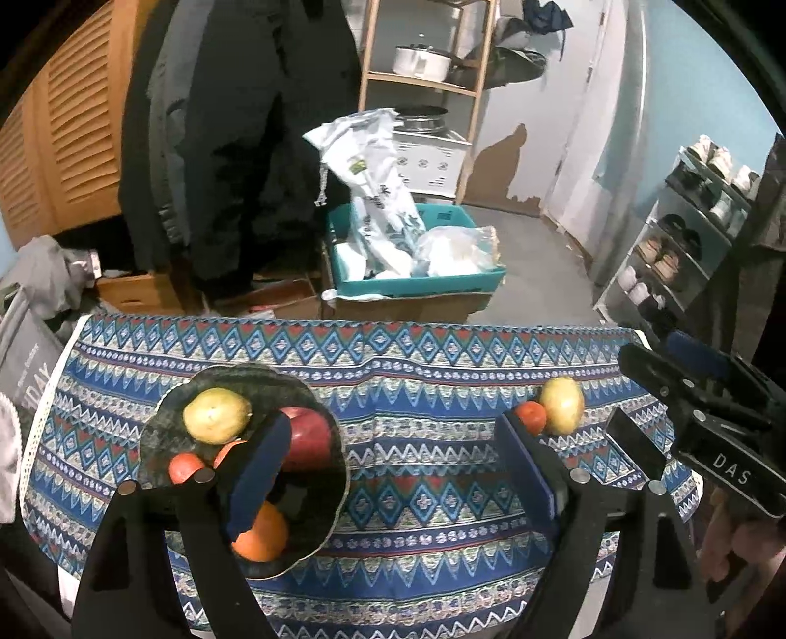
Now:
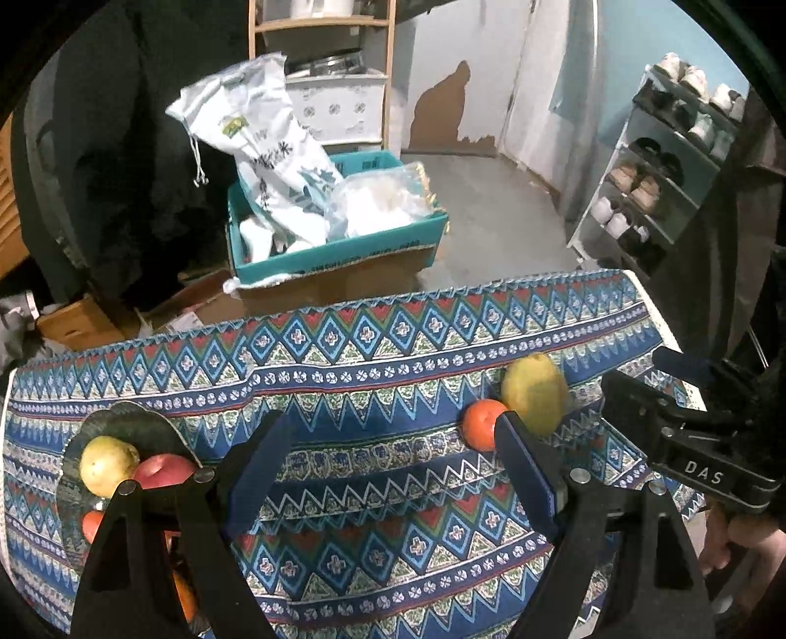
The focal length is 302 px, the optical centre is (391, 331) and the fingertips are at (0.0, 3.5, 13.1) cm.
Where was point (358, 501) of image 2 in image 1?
[441, 458]
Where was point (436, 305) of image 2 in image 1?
[499, 336]
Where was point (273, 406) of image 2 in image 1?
[389, 384]
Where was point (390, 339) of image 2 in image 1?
[467, 354]
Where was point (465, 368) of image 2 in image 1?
[515, 382]
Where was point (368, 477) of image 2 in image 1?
[449, 443]
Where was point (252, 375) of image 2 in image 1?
[371, 361]
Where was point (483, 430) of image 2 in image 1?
[529, 419]
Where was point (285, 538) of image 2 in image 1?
[388, 479]
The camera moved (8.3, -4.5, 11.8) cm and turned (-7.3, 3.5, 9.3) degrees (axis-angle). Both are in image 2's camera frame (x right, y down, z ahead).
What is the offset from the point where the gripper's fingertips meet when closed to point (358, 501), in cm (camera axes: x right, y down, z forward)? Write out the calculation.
Same point in image 1: (441, 458)
Lens distortion: too large to triangulate
Depth by eye ≈ 21.5 cm
Right of the camera ≈ -2.6 cm
Down from the camera ≈ 13.6 cm
From the fingertips = (right, down, depth) - fingertips = (-2.6, 13.6, 21.5) - (0.0, 3.5, 13.1) = (-2.6, 10.1, 8.4) cm
Between the fingers? no
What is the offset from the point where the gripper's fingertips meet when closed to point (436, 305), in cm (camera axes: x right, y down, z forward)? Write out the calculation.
Same point in image 1: (499, 336)
Lens distortion: too large to triangulate
Depth by eye ≈ 32.7 cm
Right of the camera = (x - centre x) · depth / focal length = (436 - 391) · 32.7 / 302 = 4.9 cm
Down from the camera = (y - centre y) · depth / focal length = (305 - 331) · 32.7 / 302 = -2.8 cm
From the fingertips = (right, down, depth) - fingertips = (4.9, -2.8, 32.7) - (0.0, 3.5, 13.1) = (4.9, -6.3, 19.6) cm
Between the fingers? no
